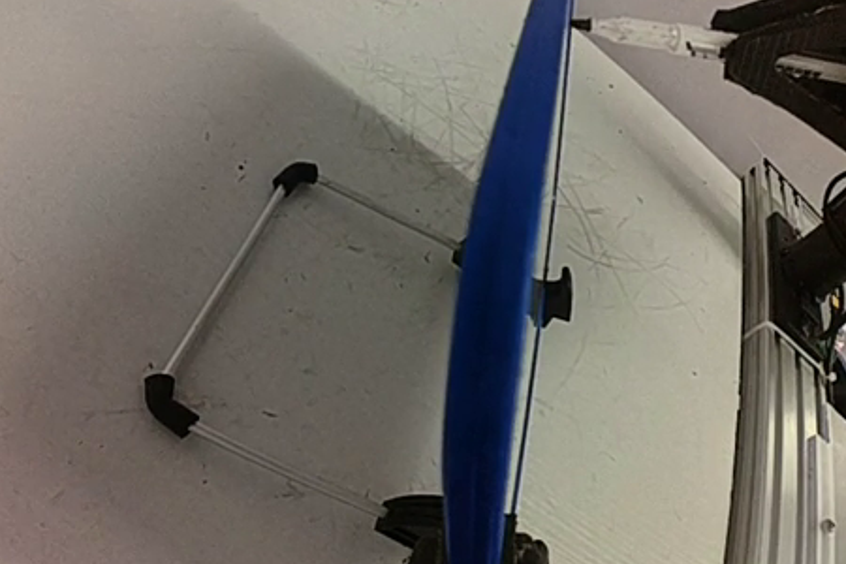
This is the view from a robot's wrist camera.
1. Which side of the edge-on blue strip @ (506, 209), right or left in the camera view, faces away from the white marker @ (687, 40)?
Left
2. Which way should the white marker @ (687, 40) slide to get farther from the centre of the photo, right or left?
Right
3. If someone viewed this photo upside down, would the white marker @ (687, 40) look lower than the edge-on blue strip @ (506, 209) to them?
Yes
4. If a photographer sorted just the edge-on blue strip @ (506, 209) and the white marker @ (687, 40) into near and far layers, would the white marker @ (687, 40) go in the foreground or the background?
The background
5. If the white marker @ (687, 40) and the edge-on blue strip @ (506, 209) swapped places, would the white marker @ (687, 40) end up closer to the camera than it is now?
Yes
